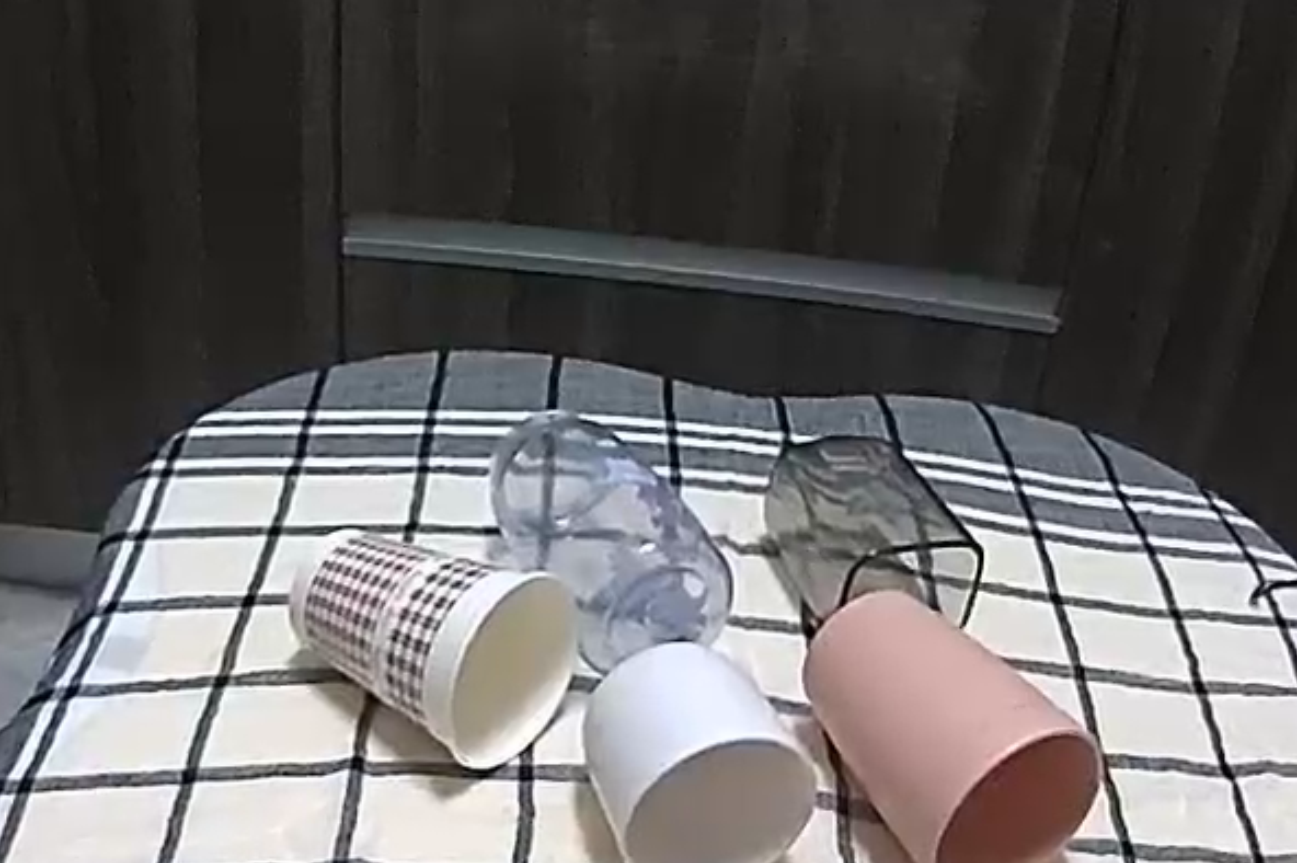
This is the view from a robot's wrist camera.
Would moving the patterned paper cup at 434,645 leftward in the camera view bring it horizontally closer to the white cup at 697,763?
no
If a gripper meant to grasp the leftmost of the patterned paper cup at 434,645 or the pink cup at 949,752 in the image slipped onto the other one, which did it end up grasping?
the pink cup
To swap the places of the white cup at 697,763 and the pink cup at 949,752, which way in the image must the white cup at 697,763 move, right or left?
right
